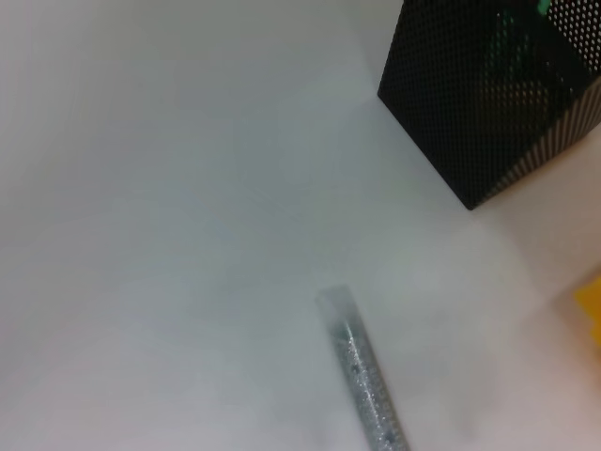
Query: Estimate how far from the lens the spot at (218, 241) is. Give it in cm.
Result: 24.7 centimetres
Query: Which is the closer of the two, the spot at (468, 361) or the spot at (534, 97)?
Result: The spot at (534, 97)
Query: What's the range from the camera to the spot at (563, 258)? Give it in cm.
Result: 24.9 centimetres
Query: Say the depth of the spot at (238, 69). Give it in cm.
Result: 27.2 centimetres
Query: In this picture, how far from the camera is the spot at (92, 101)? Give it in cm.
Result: 26.5 centimetres
